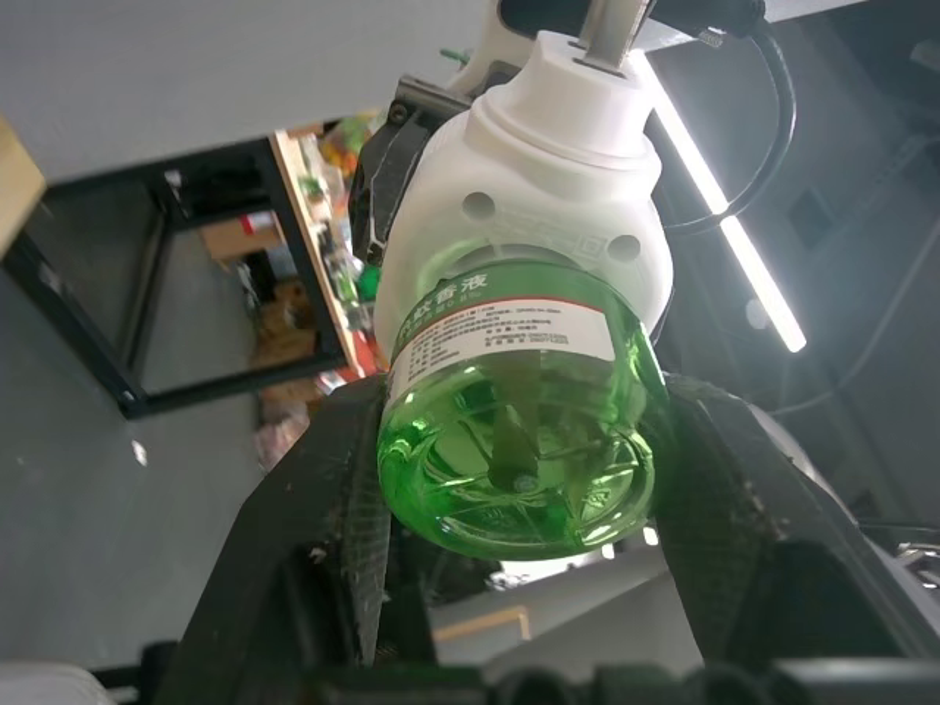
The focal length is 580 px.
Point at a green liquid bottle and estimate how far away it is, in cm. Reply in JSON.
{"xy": [526, 436], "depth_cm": 7.3}
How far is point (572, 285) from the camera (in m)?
0.08
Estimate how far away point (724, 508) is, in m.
0.07
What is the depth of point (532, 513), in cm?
8.2
